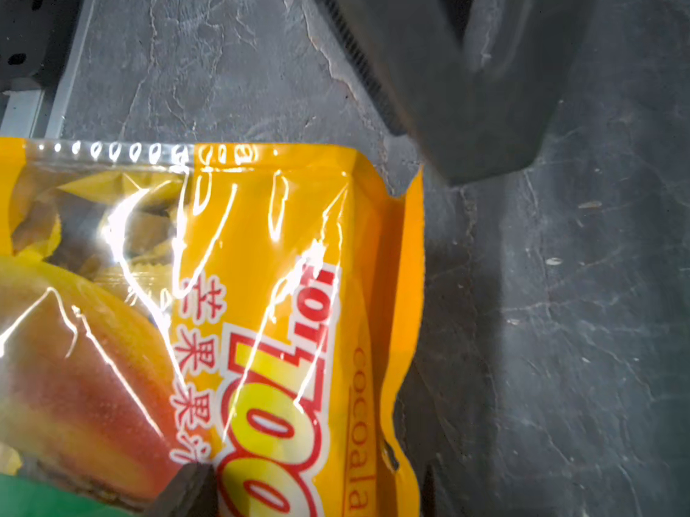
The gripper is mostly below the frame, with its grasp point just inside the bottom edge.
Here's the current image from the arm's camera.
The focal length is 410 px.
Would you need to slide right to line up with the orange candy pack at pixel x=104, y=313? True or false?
false
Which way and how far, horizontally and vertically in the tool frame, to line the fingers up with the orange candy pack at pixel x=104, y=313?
left 5.4 cm, then up 3.2 cm
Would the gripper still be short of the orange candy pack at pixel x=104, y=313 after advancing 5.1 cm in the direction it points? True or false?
false
